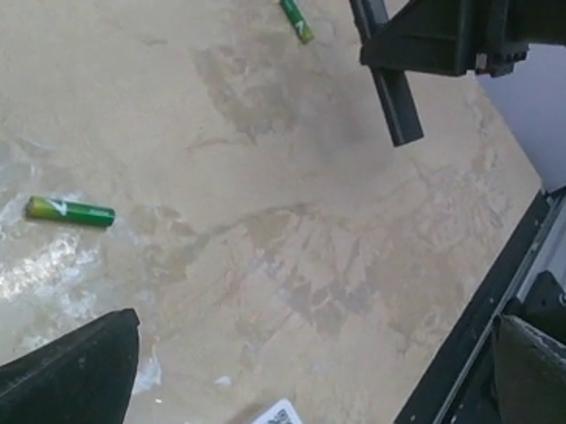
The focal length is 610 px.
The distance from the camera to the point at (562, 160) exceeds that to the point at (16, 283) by 43.4 centimeters.
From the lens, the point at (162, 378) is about 33.2 centimeters away.
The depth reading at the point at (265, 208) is 42.5 centimeters.
